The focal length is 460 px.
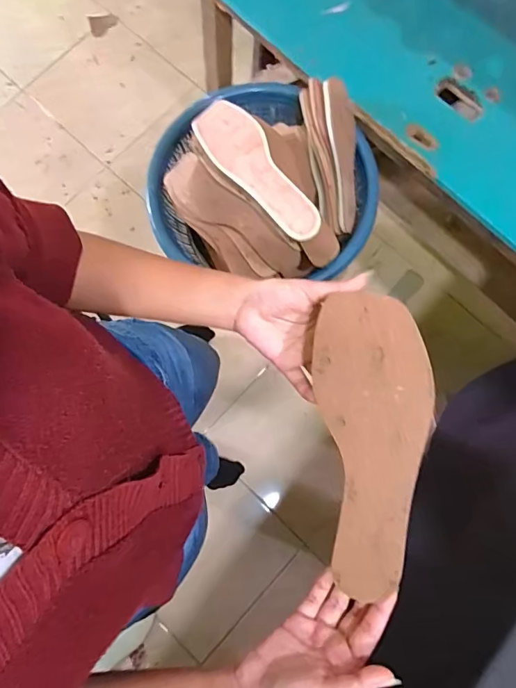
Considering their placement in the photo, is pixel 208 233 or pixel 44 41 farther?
pixel 44 41

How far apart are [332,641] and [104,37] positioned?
191.0cm

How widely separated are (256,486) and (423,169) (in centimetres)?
90.7

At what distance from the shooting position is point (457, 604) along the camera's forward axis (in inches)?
24.65

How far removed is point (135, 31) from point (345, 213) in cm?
135.9

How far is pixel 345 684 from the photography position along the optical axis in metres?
0.317

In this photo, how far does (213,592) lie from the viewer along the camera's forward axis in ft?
3.853

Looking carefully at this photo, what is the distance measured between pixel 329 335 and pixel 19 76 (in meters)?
1.782

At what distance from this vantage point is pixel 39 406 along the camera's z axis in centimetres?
22.0

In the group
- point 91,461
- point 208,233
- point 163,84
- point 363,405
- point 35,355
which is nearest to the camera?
point 35,355

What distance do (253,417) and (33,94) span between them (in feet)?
4.343

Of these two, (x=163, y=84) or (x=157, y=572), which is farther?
(x=163, y=84)

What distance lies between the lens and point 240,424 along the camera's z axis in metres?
1.306

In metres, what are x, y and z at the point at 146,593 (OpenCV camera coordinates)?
(-0.081, 0.182, 0.331)

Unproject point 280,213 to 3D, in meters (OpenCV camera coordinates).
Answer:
(0.034, -0.196, 0.681)

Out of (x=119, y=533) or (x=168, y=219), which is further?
(x=168, y=219)

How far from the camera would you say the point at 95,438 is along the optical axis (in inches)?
10.08

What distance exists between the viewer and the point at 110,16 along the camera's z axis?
161.5cm

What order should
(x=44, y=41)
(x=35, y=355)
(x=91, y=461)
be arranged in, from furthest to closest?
1. (x=44, y=41)
2. (x=91, y=461)
3. (x=35, y=355)

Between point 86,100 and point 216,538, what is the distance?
142.8 cm

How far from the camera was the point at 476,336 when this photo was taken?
1.335 metres

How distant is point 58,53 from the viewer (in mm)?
1608

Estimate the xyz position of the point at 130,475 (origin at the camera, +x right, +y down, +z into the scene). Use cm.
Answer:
(-8.2, 8.5, 29.3)
